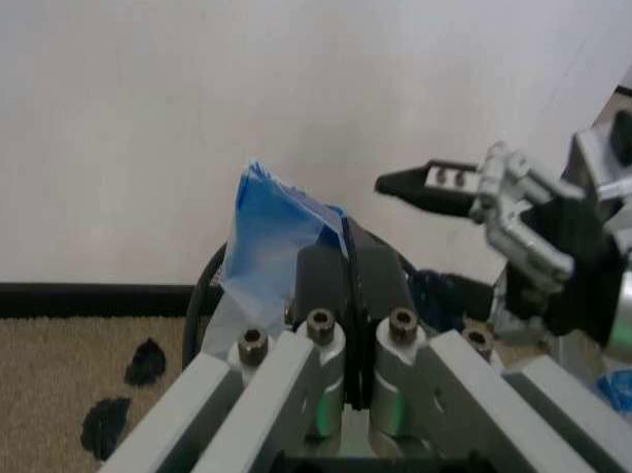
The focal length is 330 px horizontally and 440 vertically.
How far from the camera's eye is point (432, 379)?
0.247ft

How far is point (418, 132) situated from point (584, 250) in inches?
12.67

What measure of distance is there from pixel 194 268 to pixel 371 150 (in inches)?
11.33

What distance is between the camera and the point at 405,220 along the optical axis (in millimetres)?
552

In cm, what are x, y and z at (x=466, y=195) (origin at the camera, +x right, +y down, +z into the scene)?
(8.0, -1.6, 17.9)

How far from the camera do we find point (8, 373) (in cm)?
42.8

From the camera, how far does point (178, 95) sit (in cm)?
36.7

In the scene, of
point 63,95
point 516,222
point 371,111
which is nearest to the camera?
point 516,222

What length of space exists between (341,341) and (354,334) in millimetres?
11

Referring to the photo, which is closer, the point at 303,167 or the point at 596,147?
the point at 596,147

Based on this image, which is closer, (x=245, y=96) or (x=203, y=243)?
(x=245, y=96)

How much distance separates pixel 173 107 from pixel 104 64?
70 mm

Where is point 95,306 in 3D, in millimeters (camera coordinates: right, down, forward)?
(-326, 78, 486)

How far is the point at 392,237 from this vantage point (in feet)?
1.868

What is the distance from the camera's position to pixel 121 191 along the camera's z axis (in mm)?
406

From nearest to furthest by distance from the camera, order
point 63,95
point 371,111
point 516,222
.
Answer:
point 516,222, point 63,95, point 371,111

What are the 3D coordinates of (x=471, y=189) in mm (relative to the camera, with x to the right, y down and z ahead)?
(82, -19, 178)

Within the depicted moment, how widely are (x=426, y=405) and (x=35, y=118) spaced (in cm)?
43.2

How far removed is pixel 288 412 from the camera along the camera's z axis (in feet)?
0.224

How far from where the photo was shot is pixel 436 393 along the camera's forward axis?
7.5cm

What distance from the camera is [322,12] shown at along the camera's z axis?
36.1 cm

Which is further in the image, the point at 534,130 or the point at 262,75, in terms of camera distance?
the point at 534,130

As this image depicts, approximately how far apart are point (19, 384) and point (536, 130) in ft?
2.576
